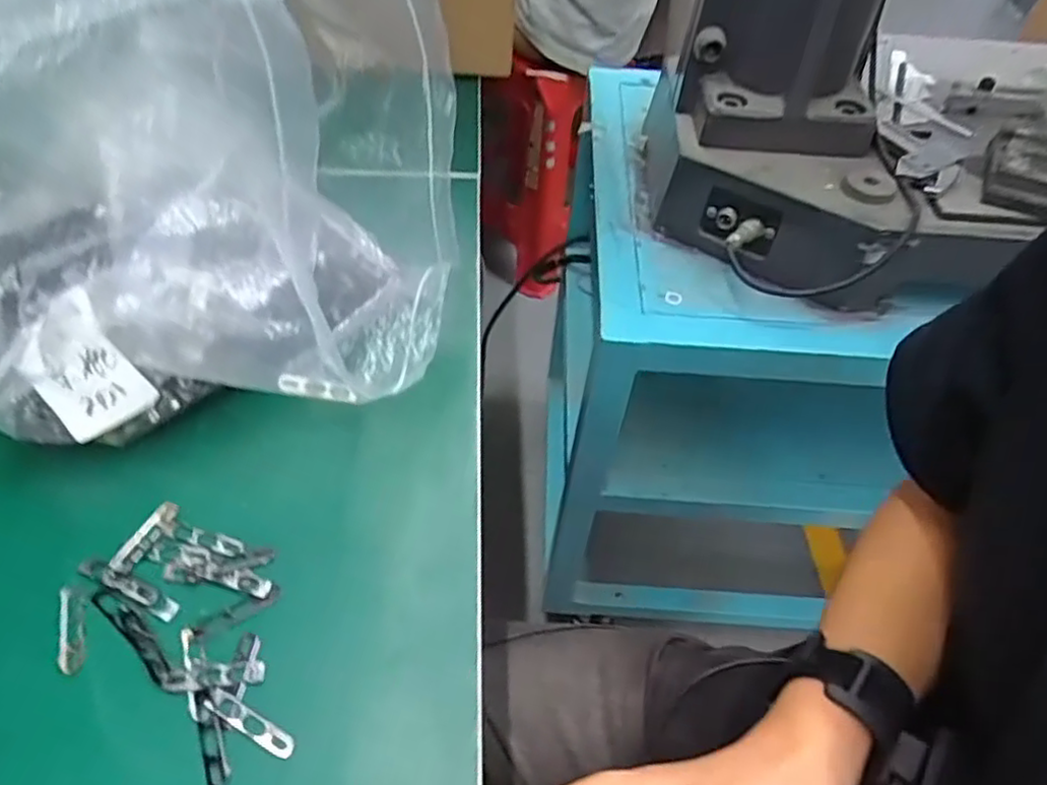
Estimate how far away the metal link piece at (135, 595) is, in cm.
32.7
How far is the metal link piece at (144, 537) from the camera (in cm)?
34.4
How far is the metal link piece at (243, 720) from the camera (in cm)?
29.3
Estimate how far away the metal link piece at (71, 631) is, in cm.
31.5
